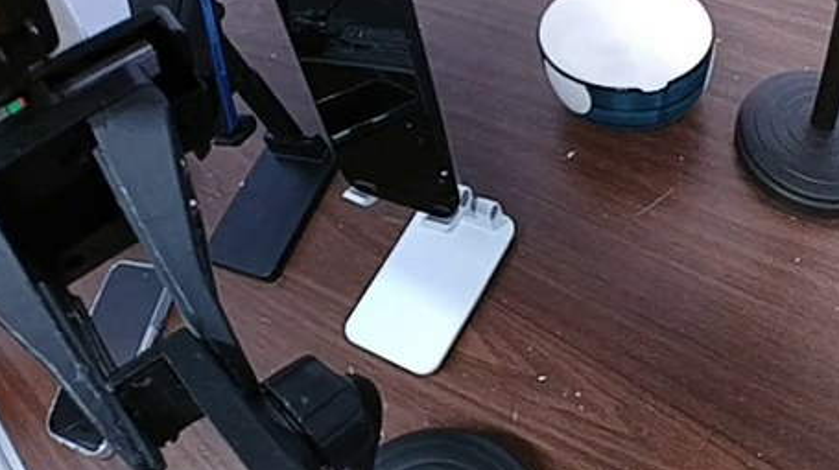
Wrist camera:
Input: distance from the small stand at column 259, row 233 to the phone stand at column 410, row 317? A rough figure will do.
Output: 139 millimeters
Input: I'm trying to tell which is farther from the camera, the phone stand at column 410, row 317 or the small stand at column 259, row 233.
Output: The small stand
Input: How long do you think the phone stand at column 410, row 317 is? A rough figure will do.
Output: 110 millimeters
